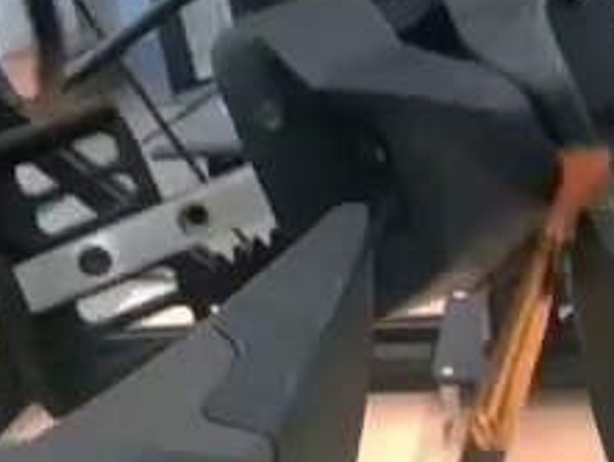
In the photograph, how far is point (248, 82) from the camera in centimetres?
15.8

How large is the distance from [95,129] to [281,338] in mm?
124

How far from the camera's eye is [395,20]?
161 mm

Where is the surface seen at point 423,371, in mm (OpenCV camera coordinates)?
(79, 92, 600)

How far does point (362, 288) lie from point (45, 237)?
107mm

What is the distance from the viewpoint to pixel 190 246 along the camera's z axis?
0.179m

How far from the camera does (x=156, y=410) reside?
63 mm

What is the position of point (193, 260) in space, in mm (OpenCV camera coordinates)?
(-22, 5, 182)

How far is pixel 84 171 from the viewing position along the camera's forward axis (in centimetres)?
18.7

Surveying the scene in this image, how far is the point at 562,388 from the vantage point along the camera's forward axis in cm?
57.5

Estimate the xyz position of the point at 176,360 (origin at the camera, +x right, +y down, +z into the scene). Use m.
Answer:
(-0.010, 0.010, 0.070)

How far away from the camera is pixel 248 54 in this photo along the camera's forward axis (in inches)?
6.23

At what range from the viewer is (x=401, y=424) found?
1.876 feet

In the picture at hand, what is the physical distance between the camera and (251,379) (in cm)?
6.7

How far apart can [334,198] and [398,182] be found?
0.018m
